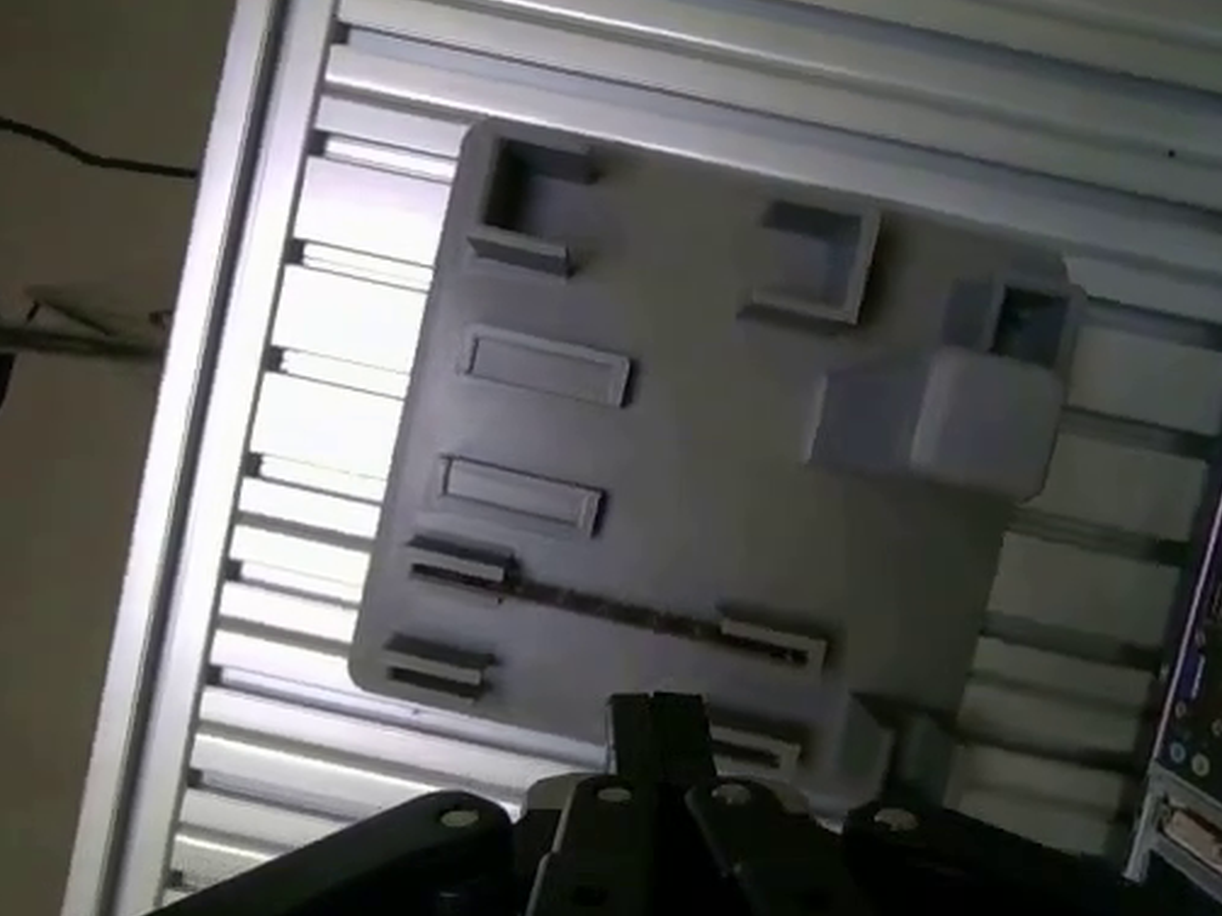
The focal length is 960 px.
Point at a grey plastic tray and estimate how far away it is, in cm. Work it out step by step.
Location: (615, 513)
Edge pixels: (410, 397), (1002, 534)
Size in pixels = √((1002 - 410)² + (534 - 397)²) = 608 px
True size ≈ 21.5 cm
Distance from the camera = focal length · true size / size in pixels = 960 · 21.5 / 608 = 33.9 cm
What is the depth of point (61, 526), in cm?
112.1
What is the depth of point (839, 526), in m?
0.338
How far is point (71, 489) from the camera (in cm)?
111.8
